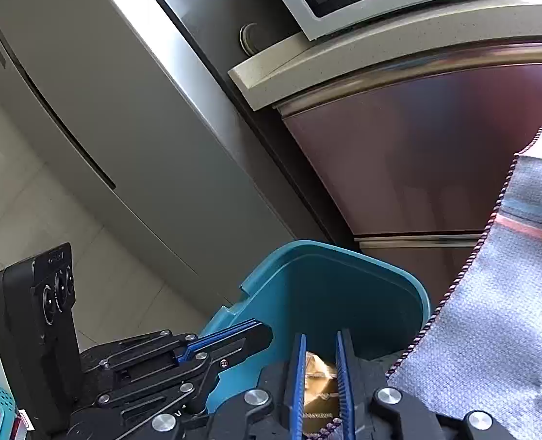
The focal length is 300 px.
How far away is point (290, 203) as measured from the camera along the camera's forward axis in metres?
0.56

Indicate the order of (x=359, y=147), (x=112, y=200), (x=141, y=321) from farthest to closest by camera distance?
(x=141, y=321)
(x=112, y=200)
(x=359, y=147)

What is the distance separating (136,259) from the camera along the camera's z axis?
1.30m

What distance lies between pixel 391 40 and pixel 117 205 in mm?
883

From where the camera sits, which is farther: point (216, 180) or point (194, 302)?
point (194, 302)

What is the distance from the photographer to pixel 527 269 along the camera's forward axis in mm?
91

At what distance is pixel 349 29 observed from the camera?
0.51m

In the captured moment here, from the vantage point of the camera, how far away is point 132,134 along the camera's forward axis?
1.794 ft

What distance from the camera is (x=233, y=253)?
2.423ft

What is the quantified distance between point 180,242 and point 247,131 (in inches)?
18.45

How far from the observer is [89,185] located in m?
0.88

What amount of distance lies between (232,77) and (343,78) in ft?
0.60

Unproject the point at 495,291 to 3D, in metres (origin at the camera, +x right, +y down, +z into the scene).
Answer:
(0.094, 0.028, 0.097)

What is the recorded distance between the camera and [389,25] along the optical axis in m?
0.32

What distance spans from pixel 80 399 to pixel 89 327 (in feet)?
4.18

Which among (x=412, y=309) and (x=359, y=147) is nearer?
(x=412, y=309)

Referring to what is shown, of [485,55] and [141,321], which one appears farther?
[141,321]

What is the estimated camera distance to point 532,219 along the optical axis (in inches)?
3.98

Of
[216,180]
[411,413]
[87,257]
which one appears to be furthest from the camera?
[87,257]

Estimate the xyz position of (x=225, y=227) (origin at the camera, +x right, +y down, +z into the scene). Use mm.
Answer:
(-99, 15, 652)

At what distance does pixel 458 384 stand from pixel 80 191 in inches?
48.41

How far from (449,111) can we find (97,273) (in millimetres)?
1366

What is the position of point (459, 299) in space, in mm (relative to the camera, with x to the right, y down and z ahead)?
(82, 33, 108)
